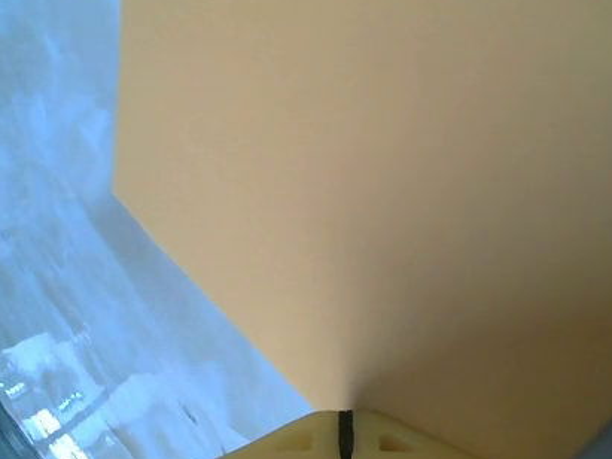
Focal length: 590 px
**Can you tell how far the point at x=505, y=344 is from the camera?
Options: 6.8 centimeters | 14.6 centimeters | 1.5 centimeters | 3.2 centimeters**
6.8 centimeters

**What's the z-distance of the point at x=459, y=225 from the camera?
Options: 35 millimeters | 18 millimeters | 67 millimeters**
67 millimeters

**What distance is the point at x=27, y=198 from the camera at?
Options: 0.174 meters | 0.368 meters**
0.174 meters

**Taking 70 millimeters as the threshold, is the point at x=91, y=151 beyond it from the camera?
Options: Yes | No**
Yes

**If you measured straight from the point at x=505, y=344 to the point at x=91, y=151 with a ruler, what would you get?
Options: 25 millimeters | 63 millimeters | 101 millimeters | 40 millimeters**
101 millimeters

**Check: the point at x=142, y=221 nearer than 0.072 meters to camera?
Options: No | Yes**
No

